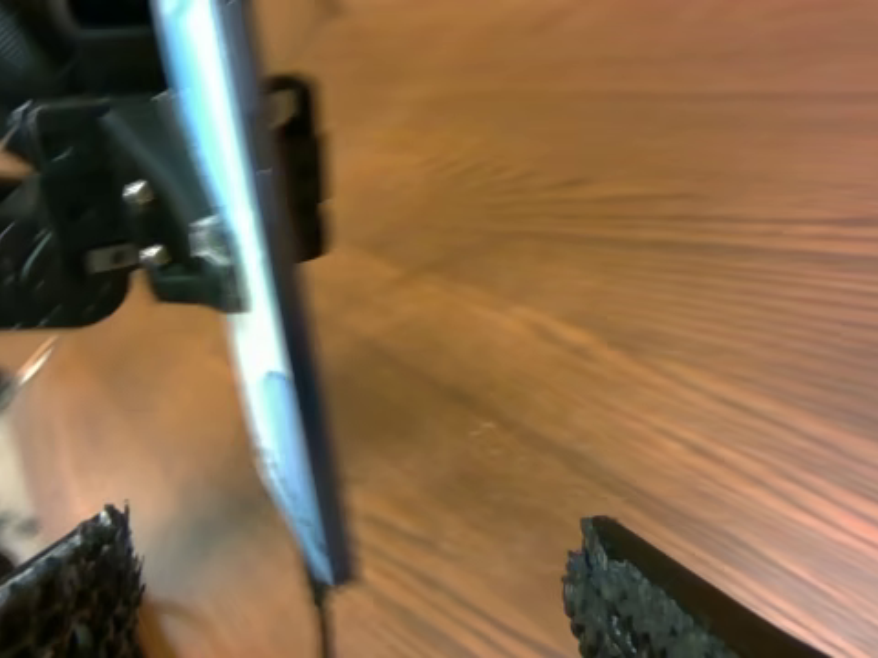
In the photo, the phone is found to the left of the gripper.
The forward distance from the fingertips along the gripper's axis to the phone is 4.6 centimetres.
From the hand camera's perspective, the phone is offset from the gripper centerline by 5.0 centimetres up.
